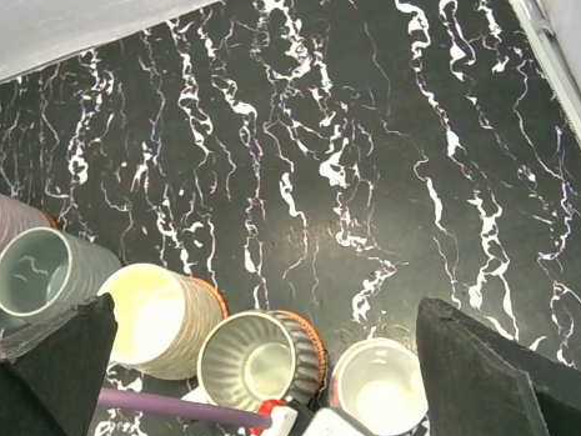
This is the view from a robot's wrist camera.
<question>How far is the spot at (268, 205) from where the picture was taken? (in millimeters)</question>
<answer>Depth: 584 mm.</answer>
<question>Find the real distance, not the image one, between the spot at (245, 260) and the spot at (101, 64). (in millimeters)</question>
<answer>356 mm</answer>
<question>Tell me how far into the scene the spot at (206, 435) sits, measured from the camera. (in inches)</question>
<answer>20.0 in or so.</answer>
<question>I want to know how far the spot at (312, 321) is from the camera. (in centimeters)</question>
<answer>Approximately 52.5 cm.</answer>
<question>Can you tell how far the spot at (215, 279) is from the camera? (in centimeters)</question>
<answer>It's about 56.7 cm away.</answer>
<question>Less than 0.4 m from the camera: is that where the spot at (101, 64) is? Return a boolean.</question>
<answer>false</answer>
